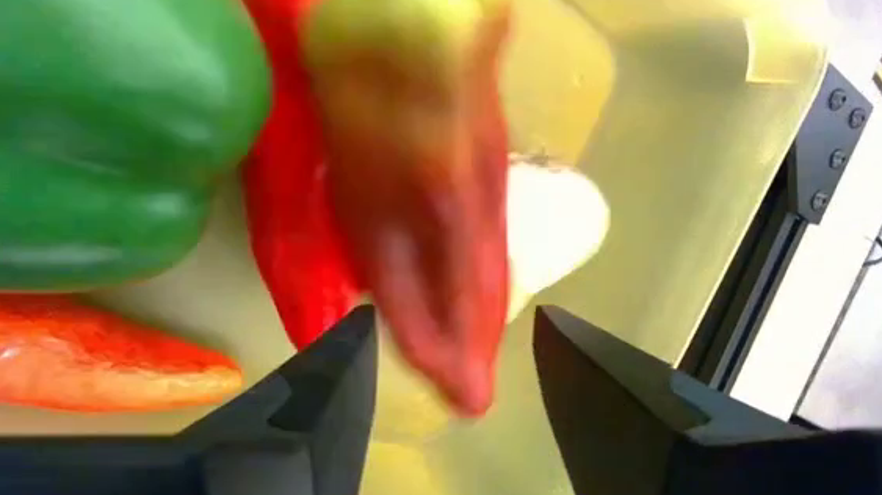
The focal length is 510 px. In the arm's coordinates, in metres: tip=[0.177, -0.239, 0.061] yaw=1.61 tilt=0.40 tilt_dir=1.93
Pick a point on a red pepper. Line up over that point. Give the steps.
Red pepper: pixel (27, 350)
Spot straight below the gripper: (440, 308)
Error right in the image ≈ -0.090 m
Error up in the image ≈ -0.005 m
Image right, in the arm's axes = (cos(yaw), sin(yaw)) = (cos(1.61), sin(1.61)) = (-0.039, 0.999)
Image up, in the arm's axes = (-sin(yaw), cos(yaw)) = (-0.999, -0.039)
Move = error right × image right + error up × image up = -0.090 × (-0.039, 0.999) + (-0.005) × (-0.999, -0.039) = (0.009, -0.090) m
New position = tip + move = (0.177, -0.239) + (0.009, -0.090) = (0.186, -0.329) m
Length of the move = √(0.009² + (-0.090)²) = 0.090 m
Lined up before the move (within 0.02 m)? 0.090 ≥ 0.02, so no
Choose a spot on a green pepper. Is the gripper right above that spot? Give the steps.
Green pepper: pixel (97, 74)
Spot straight below the gripper: (440, 308)
Error right in the image ≈ -0.062 m
Error up in the image ≈ 0.050 m
Image right, in the arm's axes = (cos(yaw), sin(yaw)) = (cos(1.61), sin(1.61)) = (-0.039, 0.999)
Image up, in the arm's axes = (-sin(yaw), cos(yaw)) = (-0.999, -0.039)
Move = error right × image right + error up × image up = -0.062 × (-0.039, 0.999) + 0.050 × (-0.999, -0.039) = (-0.048, -0.064) m
New position = tip + move = (0.177, -0.239) + (-0.048, -0.064) = (0.129, -0.303) m
Length of the move = √((-0.048)² + (-0.064)²) = 0.080 m
Lined up (within 0.02 m)? 0.080 ≥ 0.02, so no
